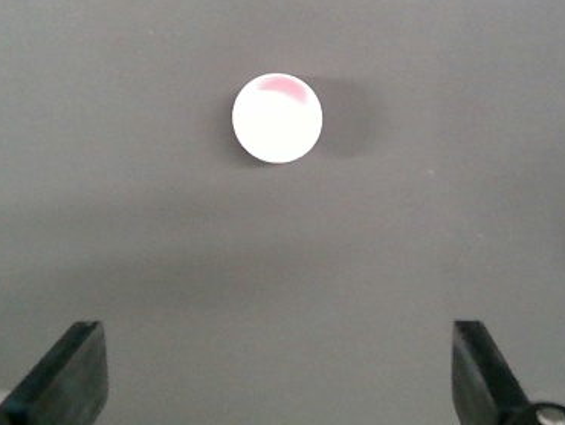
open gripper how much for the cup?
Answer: About 8.7 cm
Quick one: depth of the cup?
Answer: About 57.9 cm
